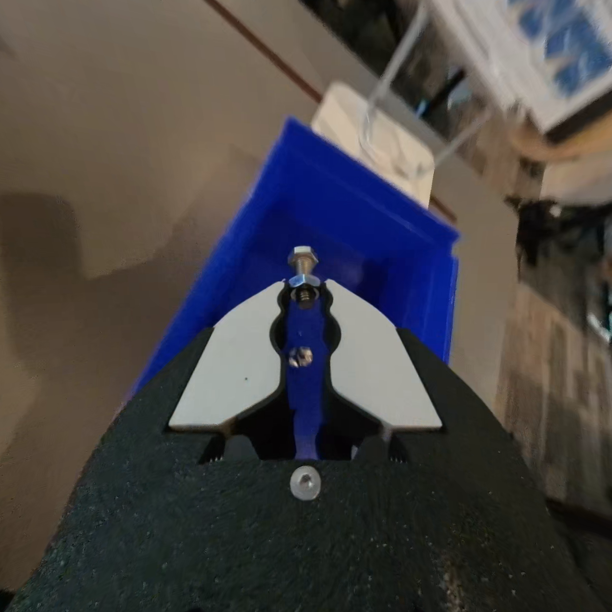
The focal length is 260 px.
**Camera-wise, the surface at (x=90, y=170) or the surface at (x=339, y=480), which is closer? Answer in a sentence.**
The surface at (x=339, y=480) is closest.

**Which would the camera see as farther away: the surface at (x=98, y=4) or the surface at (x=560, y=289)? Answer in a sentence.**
The surface at (x=560, y=289) is deeper.

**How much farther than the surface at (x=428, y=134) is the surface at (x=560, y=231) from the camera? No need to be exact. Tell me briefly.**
Around 1.37 metres deeper.

